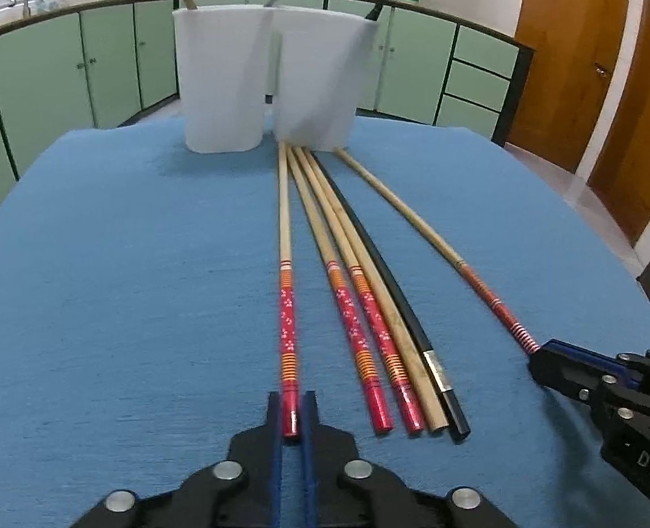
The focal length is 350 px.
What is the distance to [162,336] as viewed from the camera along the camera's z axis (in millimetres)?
135

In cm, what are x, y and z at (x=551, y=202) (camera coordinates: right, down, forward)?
(24.9, -7.6, 32.2)

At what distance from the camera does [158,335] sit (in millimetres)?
135

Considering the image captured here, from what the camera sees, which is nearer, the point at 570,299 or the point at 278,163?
the point at 570,299

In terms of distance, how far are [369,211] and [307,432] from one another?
16.1cm

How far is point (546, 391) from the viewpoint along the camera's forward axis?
0.469 feet

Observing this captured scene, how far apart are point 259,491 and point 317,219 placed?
6.28 inches

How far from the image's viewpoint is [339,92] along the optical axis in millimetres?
250

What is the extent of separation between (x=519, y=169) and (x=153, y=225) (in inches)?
15.66

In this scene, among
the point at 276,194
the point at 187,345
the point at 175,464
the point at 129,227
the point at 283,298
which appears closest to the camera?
the point at 175,464

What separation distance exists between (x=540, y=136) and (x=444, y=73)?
3.703 feet

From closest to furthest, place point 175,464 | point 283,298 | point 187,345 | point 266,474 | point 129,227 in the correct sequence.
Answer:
1. point 266,474
2. point 175,464
3. point 187,345
4. point 283,298
5. point 129,227

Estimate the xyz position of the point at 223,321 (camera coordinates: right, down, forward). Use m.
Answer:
(-0.044, 0.025, 0.146)

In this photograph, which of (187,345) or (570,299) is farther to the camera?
(570,299)

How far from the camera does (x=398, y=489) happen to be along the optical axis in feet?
0.22

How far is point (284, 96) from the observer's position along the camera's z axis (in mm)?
252

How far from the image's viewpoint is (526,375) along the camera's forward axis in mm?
148

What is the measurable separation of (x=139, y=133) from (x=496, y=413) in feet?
1.19

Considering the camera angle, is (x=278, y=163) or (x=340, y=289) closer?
(x=340, y=289)

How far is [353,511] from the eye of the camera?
0.06m

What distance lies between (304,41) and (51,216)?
216mm

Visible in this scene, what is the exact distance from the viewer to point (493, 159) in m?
0.37

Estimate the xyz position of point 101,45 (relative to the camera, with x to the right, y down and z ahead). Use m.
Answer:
(-0.979, -1.075, 1.140)
